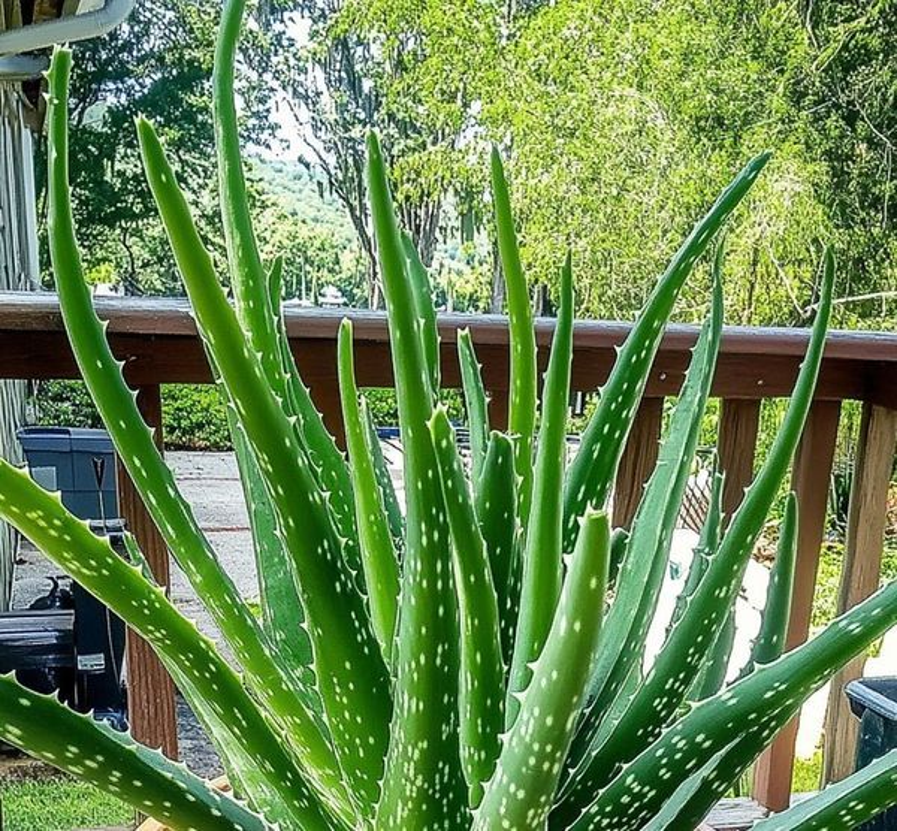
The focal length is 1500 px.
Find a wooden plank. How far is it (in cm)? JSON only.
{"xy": [805, 583], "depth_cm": 276.7}
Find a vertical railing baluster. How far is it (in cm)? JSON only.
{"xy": [858, 571], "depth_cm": 277.7}
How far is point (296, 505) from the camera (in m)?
1.85
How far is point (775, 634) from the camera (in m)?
2.00
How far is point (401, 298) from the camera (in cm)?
183.7
